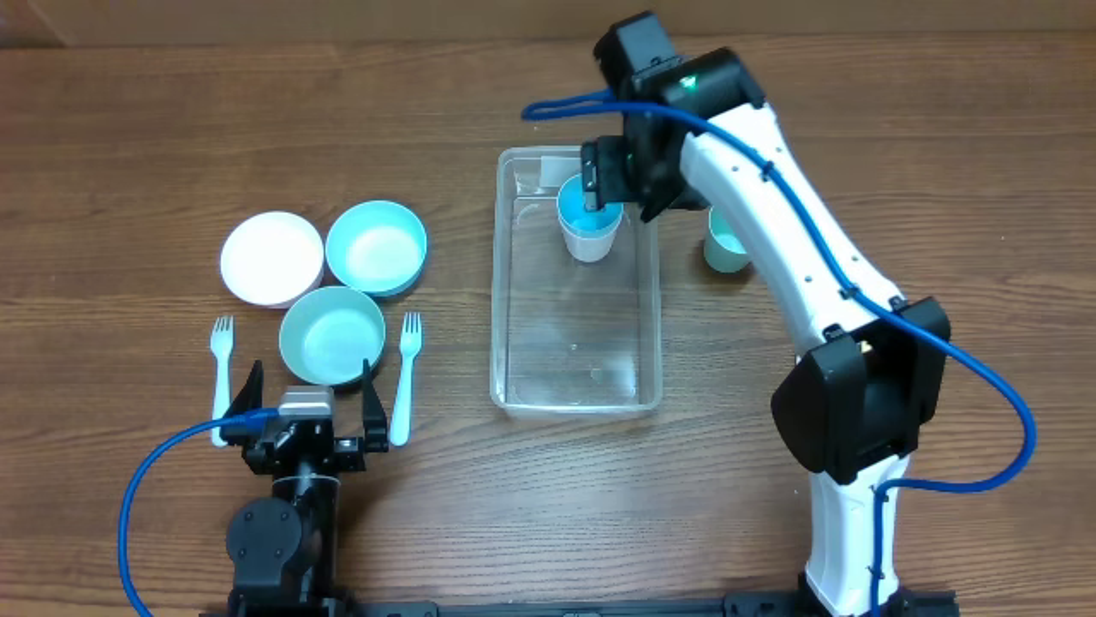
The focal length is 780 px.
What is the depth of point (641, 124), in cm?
58.5
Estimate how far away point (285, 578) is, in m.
0.58
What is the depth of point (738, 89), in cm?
56.0
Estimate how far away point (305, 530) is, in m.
0.60
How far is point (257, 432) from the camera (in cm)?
68.3
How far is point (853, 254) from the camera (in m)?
0.51
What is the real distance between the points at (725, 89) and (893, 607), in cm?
46.1
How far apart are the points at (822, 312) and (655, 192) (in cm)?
26.9
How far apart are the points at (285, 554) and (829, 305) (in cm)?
42.3
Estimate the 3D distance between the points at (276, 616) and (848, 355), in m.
0.48
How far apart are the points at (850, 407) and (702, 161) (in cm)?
19.7
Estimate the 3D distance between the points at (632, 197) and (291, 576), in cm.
43.9
